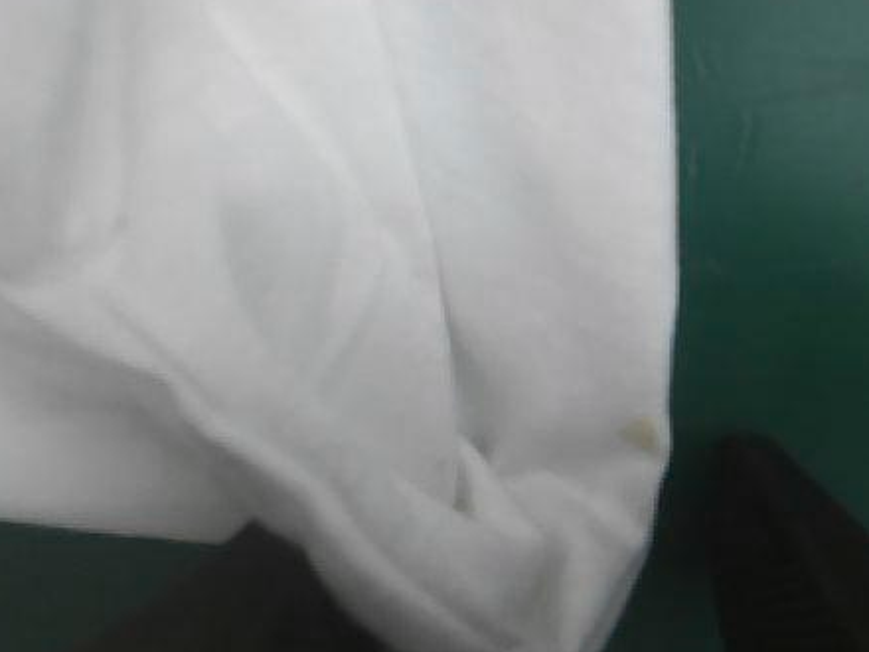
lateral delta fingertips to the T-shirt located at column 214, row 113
It's 35 millimeters left.
